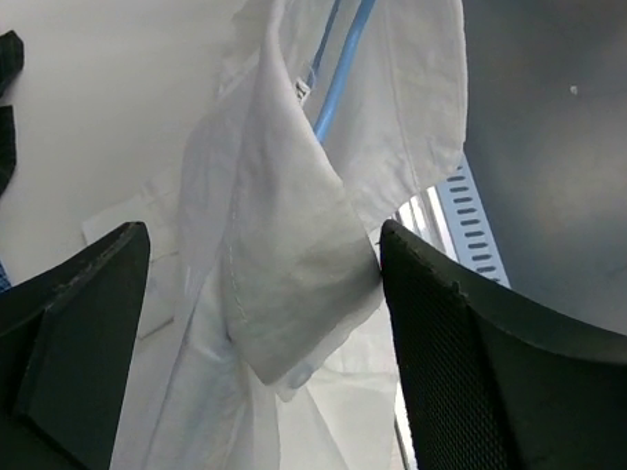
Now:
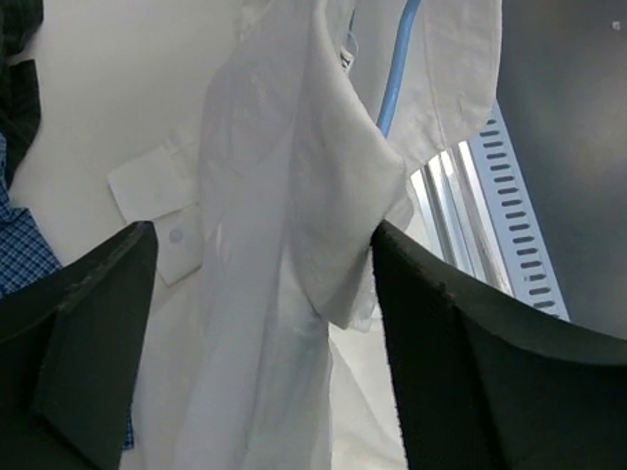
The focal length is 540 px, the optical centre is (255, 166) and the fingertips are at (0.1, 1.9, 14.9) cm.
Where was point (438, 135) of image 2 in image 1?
[411, 179]
